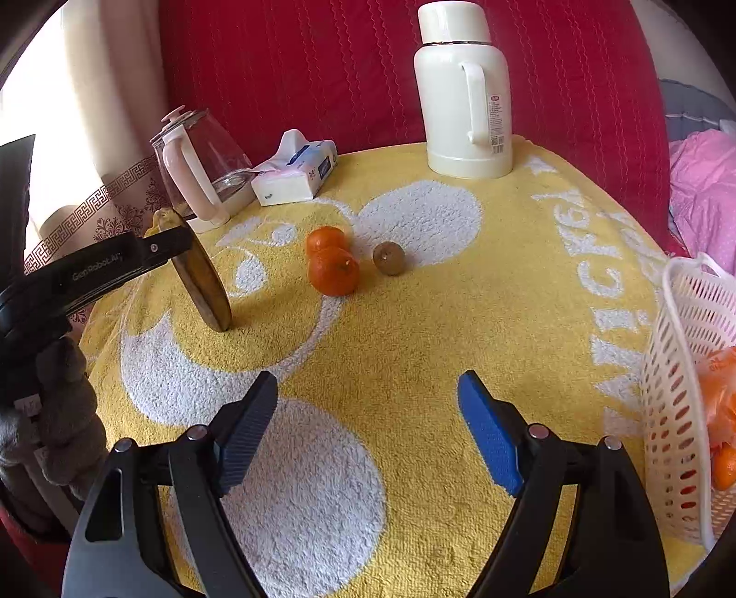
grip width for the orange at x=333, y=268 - 4 cm
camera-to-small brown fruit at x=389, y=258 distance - 22 cm
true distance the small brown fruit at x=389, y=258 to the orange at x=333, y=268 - 4 cm
